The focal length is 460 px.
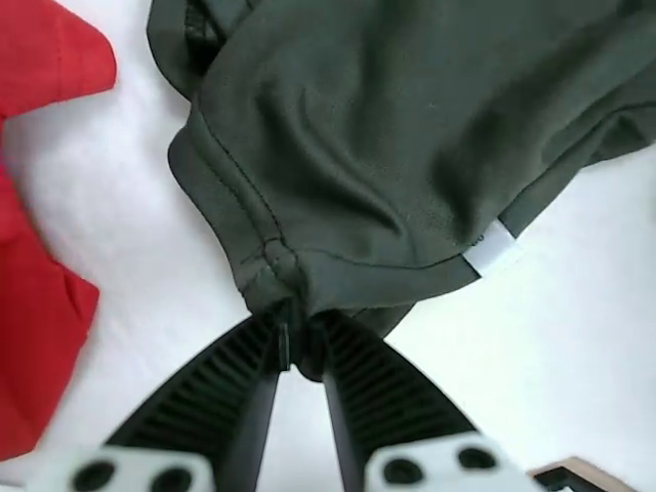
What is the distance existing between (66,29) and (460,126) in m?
0.127

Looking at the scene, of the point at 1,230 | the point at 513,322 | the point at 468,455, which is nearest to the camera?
the point at 468,455

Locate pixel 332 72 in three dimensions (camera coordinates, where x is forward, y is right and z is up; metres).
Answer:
(0.148, 0.001, 0.055)

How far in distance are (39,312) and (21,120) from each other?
6.9 cm

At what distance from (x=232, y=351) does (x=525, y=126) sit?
111mm

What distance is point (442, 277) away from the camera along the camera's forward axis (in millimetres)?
161

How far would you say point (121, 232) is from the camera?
7.03 inches

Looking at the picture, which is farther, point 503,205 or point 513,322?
point 513,322

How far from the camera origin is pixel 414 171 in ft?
0.503

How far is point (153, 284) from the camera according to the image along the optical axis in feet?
0.610

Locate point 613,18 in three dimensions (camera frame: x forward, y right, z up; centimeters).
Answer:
(14.1, 8.7, 6.9)

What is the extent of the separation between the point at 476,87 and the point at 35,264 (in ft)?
0.514

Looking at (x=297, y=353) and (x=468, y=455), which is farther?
(x=297, y=353)

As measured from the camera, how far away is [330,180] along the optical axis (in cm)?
14.7

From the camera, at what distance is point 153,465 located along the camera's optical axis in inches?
2.76

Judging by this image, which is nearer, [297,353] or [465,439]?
[465,439]

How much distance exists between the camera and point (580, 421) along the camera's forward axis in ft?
0.627

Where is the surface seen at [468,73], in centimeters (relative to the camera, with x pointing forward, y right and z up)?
(14.8, 4.4, 5.5)

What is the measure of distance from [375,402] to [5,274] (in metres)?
0.132

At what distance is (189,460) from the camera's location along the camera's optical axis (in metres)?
0.072

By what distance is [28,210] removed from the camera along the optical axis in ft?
0.579

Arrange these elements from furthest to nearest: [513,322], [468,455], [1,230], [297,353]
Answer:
[513,322], [1,230], [297,353], [468,455]

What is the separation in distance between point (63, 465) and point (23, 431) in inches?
5.67
